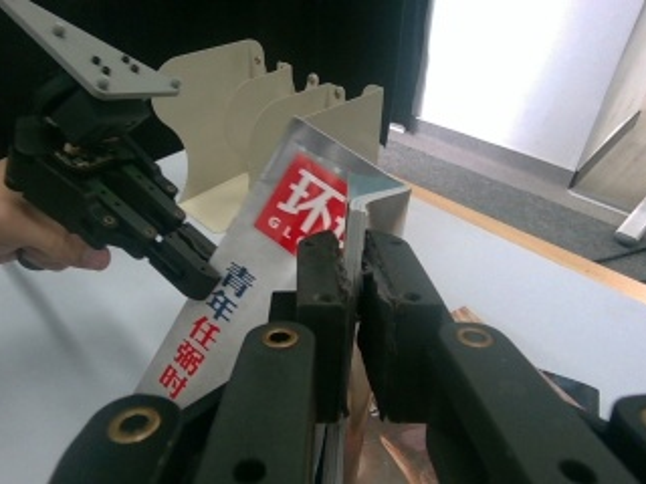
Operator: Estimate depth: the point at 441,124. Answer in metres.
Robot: 1.983 m
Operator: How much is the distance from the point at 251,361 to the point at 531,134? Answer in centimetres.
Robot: 191.4 cm
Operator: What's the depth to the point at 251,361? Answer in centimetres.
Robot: 6.5 cm
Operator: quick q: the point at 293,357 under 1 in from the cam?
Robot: no
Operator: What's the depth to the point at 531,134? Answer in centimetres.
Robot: 173.4 cm
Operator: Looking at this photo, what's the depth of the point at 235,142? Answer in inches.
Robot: 19.3 in
